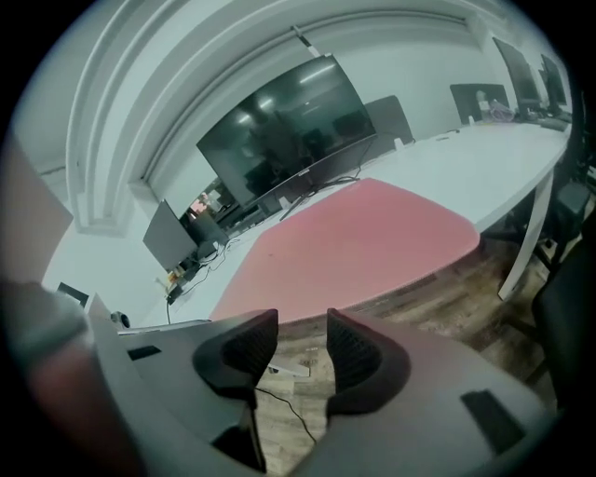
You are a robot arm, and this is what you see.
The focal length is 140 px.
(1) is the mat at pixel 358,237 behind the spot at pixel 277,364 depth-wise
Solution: no
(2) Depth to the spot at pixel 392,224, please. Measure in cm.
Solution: approximately 18.8 cm
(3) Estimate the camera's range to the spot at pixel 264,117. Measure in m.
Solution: approximately 0.408 m
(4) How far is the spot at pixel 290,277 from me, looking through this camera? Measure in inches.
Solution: approximately 8.9 in
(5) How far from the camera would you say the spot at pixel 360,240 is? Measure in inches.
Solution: approximately 7.9 in
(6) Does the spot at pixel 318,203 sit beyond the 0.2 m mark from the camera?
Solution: yes
